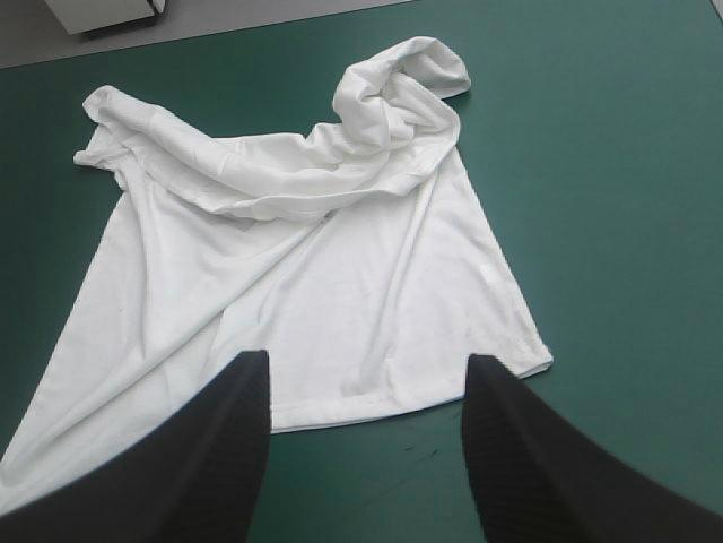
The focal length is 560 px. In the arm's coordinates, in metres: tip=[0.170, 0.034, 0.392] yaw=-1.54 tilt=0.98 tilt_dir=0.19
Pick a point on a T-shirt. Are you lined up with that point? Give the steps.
T-shirt: pixel (328, 260)
Where the gripper would land if lowered straight down: below the image
Error right in the image ≈ -0.104 m
Error up in the image ≈ 0.238 m
Image right, in the arm's axes = (cos(yaw), sin(yaw)) = (cos(-1.54), sin(-1.54)) = (0.031, -1.000)
Image up, in the arm's axes = (-sin(yaw), cos(yaw)) = (1.000, 0.031)
Move = error right × image right + error up × image up = -0.104 × (0.031, -1.000) + 0.238 × (1.000, 0.031) = (0.235, 0.111) m
New position = tip + move = (0.170, 0.034) + (0.235, 0.111) = (0.405, 0.145) m
Length of the move = √(0.235² + 0.111²) = 0.260 m
Lined up (within 0.02 m)? 0.260 ≥ 0.02, so no
